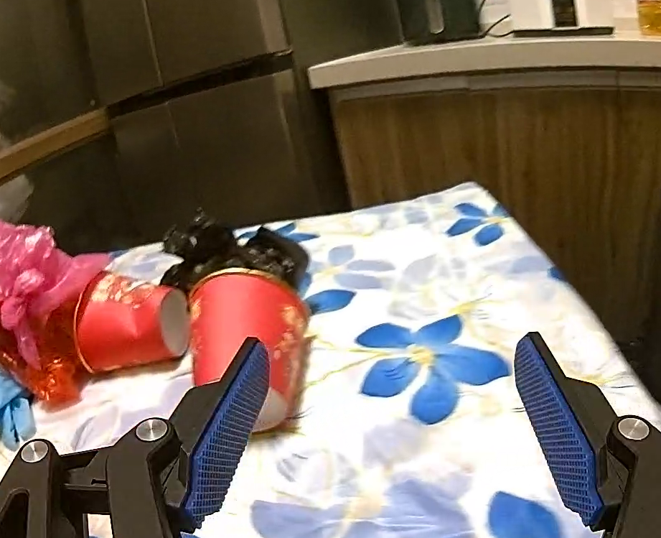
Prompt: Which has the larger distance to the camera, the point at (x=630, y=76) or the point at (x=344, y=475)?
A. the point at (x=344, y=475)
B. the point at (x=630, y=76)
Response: B. the point at (x=630, y=76)

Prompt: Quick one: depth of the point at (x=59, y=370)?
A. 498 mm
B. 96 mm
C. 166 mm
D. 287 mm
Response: D. 287 mm

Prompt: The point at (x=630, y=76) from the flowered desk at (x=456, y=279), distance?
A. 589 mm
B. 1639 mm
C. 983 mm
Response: A. 589 mm

